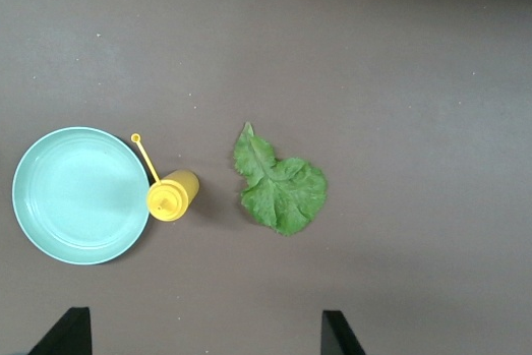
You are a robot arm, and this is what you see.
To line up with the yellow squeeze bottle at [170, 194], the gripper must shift left.
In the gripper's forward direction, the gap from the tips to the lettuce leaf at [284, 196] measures 40.6 centimetres.
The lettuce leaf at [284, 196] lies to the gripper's right.
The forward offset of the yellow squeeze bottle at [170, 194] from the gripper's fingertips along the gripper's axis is 26.9 centimetres.
